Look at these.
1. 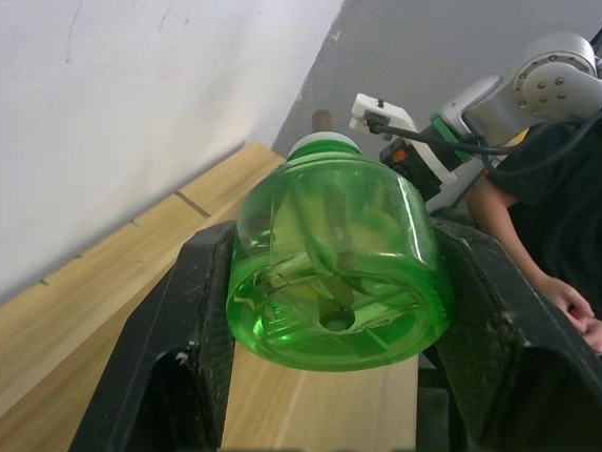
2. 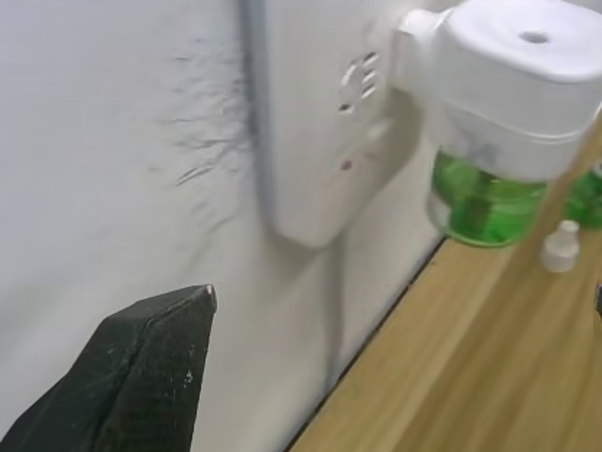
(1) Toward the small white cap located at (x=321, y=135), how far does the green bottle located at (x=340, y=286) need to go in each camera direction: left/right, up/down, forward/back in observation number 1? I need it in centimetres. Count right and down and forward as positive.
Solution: -0.1, -3.2, 4.0
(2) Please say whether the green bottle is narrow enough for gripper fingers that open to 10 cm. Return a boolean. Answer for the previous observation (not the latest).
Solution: true
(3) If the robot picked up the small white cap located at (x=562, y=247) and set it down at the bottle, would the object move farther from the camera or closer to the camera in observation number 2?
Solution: closer
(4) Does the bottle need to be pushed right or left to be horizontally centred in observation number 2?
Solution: left
